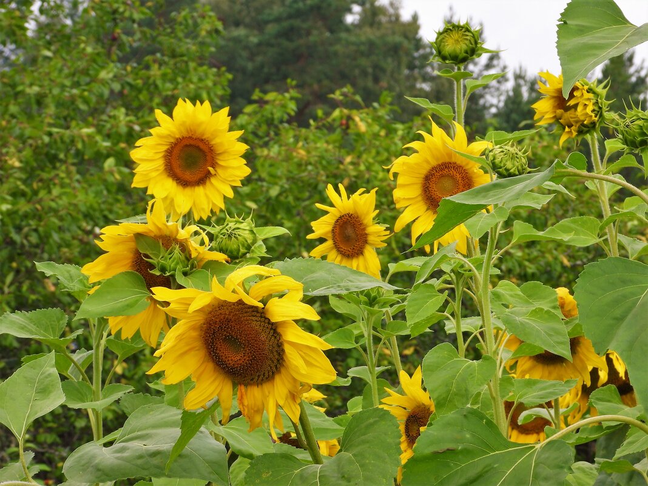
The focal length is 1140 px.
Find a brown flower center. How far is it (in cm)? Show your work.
Pixel: (243, 342)
Opposite edges: (213, 308), (273, 375)
Size in the image = √((273 − 213)² + (375 − 308)²) = 90 px
Physical size ≈ 10.4 cm
Distance from the camera = focal length × physical size / size in the image = 1140 × 10.4 / 90 = 131.7 cm
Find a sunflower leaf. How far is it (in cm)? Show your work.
Pixel: (480, 201)
Opposite edges: (410, 248), (554, 165)
Size in the image = √((554 − 410)² + (248 − 165)²) = 166 px
Physical size ≈ 17.8 cm
Distance from the camera = focal length × physical size / size in the image = 1140 × 17.8 / 166 = 122.2 cm
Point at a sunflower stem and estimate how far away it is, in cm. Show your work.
Pixel: (489, 332)
Opposite edges: (489, 229), (505, 435)
Size in the image = √((505 − 489)² + (435 − 229)²) = 207 px
Physical size ≈ 28.0 cm
Distance from the camera = focal length × physical size / size in the image = 1140 × 28.0 / 207 = 154.2 cm
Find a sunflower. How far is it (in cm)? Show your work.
Pixel: (244, 345)
Opposite edges: (154, 295), (334, 378)
Size in the image = √((334 − 154)² + (378 − 295)²) = 198 px
Physical size ≈ 22.8 cm
Distance from the camera = focal length × physical size / size in the image = 1140 × 22.8 / 198 = 131.3 cm
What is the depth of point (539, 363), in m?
1.864
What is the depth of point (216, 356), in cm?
133.2
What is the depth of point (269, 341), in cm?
131.2
